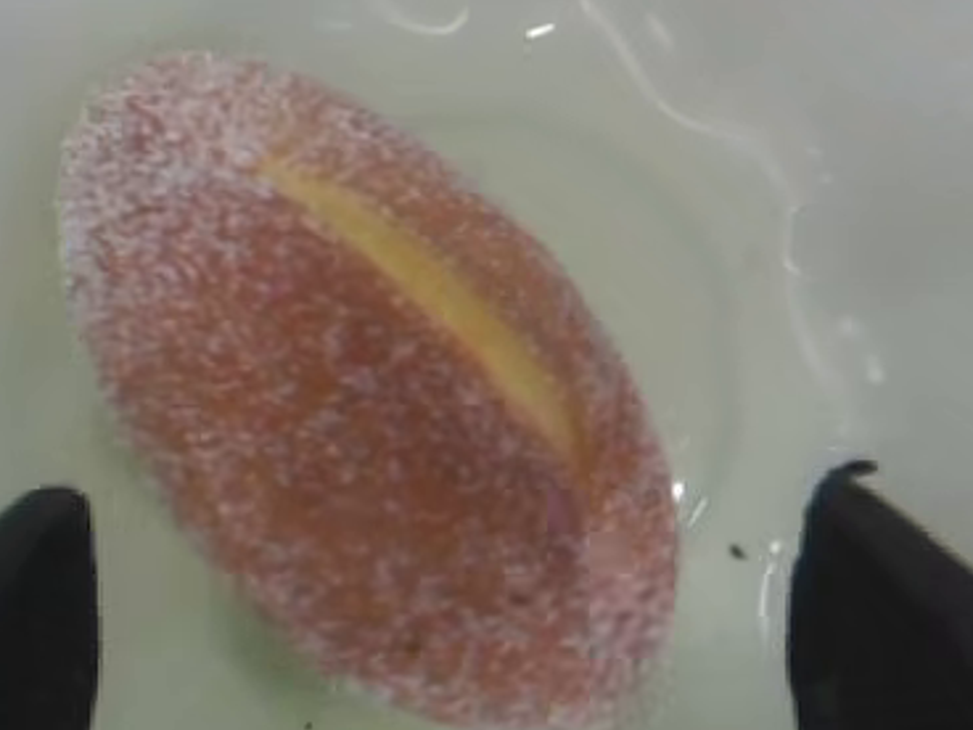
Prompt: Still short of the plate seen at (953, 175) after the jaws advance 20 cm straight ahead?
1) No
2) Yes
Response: 1

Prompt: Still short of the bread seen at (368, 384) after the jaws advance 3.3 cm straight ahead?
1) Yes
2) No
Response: 1

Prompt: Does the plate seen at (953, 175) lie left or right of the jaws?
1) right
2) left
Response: 1

